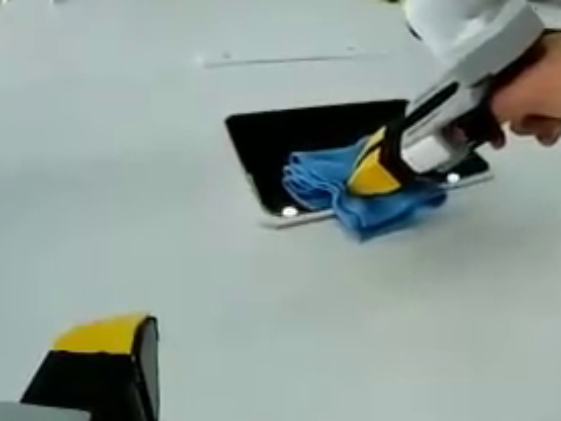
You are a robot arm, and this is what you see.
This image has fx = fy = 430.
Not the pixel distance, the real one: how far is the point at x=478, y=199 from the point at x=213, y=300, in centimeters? 25.6 cm
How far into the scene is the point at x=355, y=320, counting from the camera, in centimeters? 27.0 cm
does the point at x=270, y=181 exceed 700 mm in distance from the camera no
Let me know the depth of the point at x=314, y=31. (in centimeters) 72.0 cm
